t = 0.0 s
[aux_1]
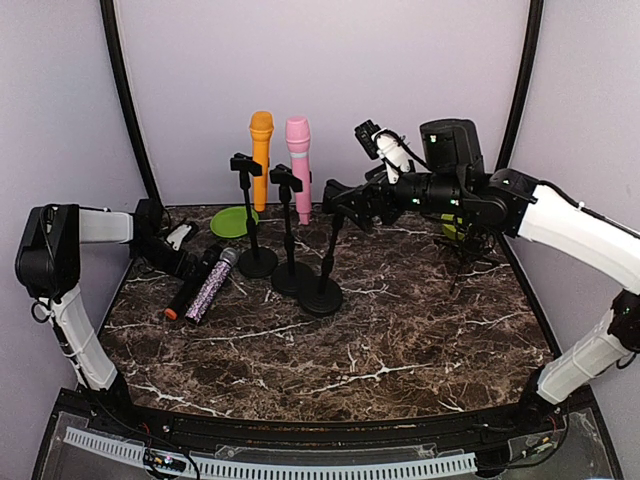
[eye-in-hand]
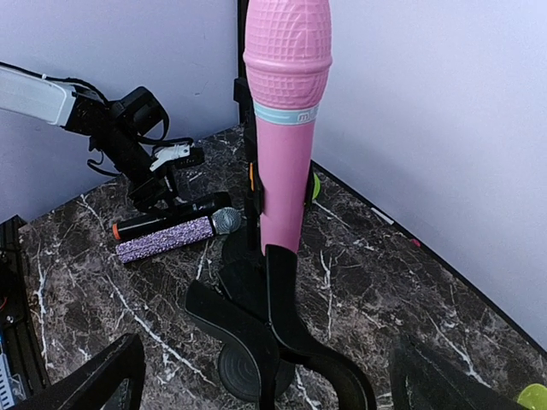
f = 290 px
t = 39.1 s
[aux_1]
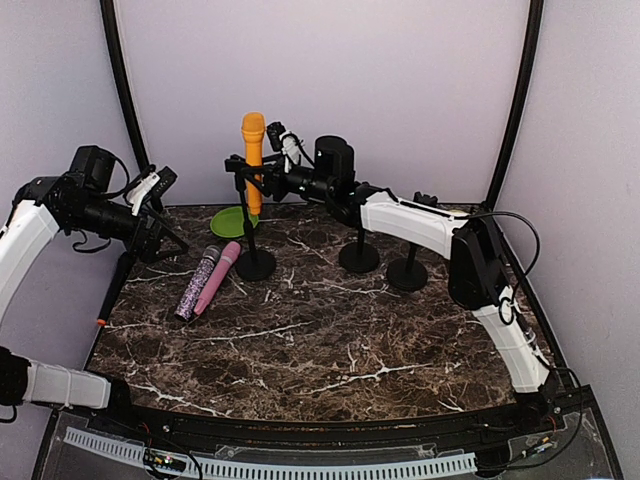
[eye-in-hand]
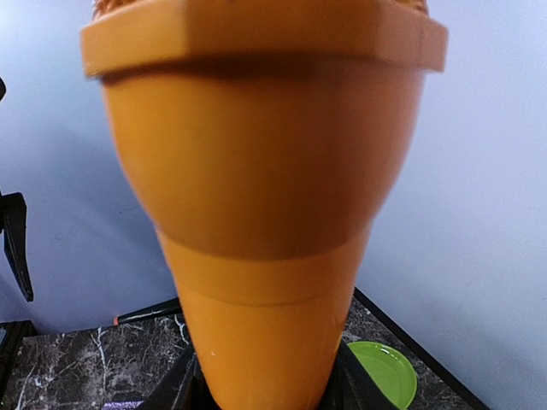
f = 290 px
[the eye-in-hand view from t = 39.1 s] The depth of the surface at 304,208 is 1.7 inches.
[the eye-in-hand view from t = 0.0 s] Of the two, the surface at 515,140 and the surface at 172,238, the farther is the surface at 172,238.
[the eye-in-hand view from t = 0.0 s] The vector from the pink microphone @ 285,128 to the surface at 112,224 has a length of 21.0 inches.
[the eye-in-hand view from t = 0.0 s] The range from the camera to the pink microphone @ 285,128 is 5.9 inches.
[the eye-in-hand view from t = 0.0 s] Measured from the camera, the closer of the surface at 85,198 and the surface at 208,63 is the surface at 85,198.
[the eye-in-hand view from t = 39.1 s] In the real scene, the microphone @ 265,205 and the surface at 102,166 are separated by 20.0 inches, point to point.
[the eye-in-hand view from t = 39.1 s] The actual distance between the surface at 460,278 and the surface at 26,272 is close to 19.7 inches.
